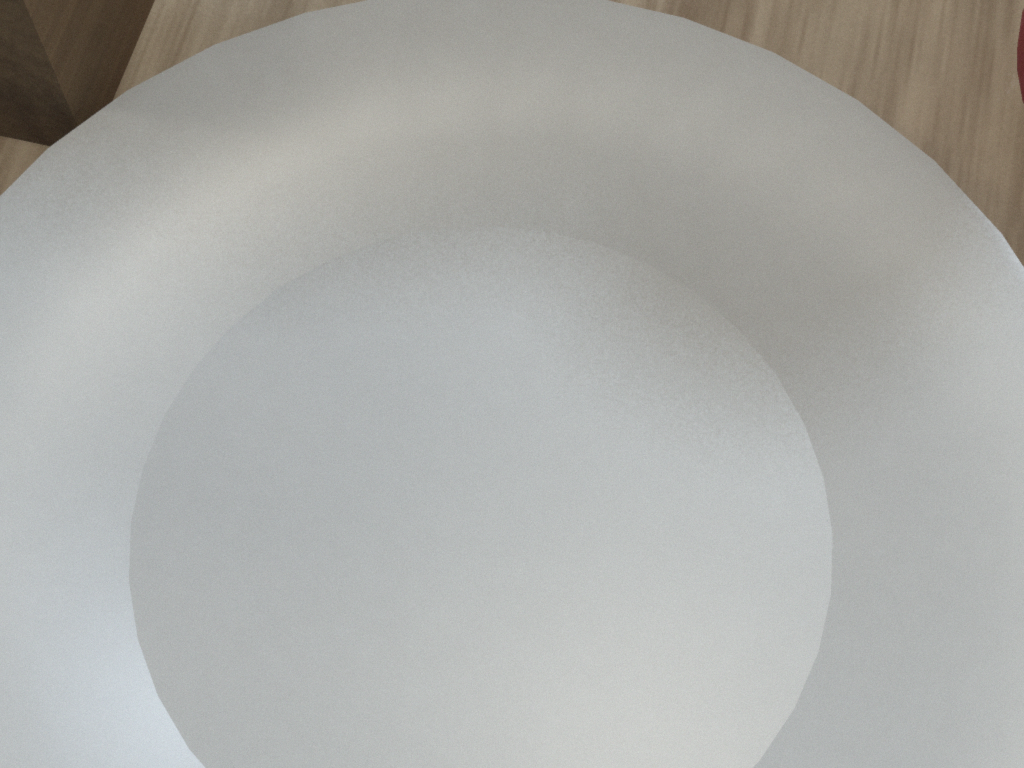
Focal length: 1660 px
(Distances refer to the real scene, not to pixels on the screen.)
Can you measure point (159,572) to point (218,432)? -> 2.8 centimeters.
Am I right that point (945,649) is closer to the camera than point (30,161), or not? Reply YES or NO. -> YES.
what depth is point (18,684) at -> 27.8 centimeters.
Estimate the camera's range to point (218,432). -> 30.6 centimeters.
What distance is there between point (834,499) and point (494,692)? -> 7.1 centimeters.
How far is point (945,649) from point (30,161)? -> 20.1 centimeters.
